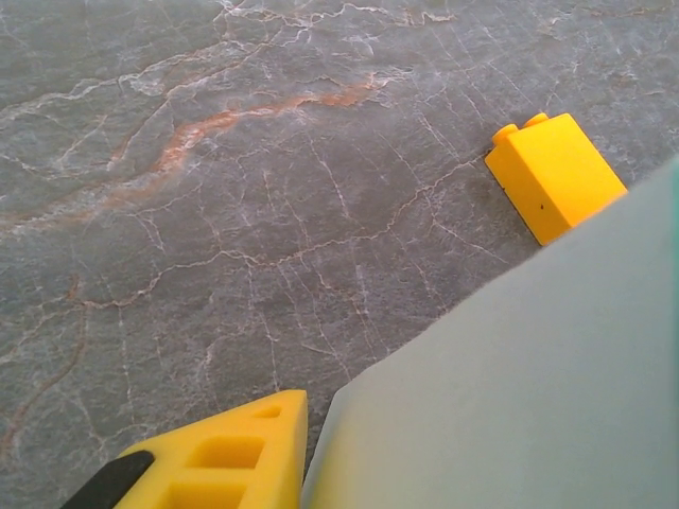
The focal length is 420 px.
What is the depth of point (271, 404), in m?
0.08
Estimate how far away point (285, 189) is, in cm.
13.2
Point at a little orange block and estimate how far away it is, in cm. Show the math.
Position in the image: (547, 167)
Opposite edges: (510, 197), (590, 143)
Size in the image = sqrt((590 - 510)**2 + (197 - 143)**2) = 97 px
Physical size ~ 3.4 cm
Depth = focal length * physical size / size in the image = 420 * 3.4 / 97 = 14.7 cm
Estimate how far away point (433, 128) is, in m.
0.15
